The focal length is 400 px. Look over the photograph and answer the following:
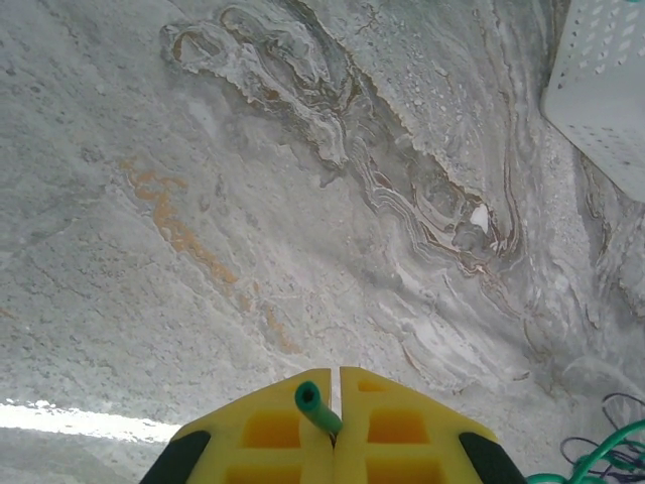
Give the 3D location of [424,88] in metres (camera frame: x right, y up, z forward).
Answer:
(0.060, 0.095, 0.243)

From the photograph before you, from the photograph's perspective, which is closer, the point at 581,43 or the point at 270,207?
the point at 270,207

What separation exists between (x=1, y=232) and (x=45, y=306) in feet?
0.10

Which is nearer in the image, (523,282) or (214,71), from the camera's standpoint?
(214,71)

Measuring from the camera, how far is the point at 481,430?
65 millimetres

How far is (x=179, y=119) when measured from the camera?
16.9 cm

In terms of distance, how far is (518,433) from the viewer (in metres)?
0.33

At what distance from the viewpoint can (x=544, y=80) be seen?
311 mm

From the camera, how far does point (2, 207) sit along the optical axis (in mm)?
139

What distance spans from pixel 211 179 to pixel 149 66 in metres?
0.05

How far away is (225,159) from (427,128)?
0.436ft

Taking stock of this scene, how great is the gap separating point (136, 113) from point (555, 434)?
42.9cm

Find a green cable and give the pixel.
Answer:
(315, 402)

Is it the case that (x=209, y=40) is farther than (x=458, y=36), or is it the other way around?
(x=458, y=36)

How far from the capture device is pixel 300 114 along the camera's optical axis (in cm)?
20.0

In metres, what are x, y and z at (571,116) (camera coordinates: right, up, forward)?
(0.179, 0.092, 0.287)

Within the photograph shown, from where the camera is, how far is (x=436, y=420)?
6.7 cm

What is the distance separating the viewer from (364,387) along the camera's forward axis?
0.264ft
